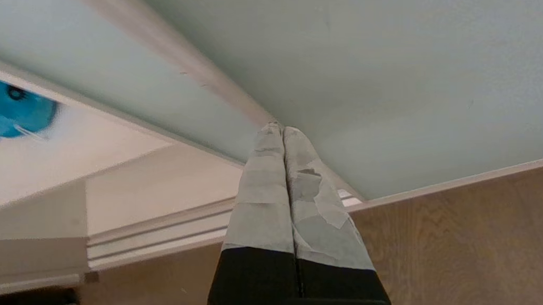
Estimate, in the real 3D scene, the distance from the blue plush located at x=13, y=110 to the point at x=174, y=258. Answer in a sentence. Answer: It comes to 0.687 metres.
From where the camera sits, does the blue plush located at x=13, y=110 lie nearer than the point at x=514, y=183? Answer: Yes
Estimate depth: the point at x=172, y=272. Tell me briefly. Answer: About 1.025 metres.
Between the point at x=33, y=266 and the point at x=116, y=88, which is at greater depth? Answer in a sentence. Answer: It's the point at x=33, y=266.
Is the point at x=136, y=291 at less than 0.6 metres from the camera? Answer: No
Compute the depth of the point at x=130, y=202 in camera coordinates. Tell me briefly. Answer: Approximately 1.031 metres.
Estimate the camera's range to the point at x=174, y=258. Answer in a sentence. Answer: I'd estimate 1.035 metres.
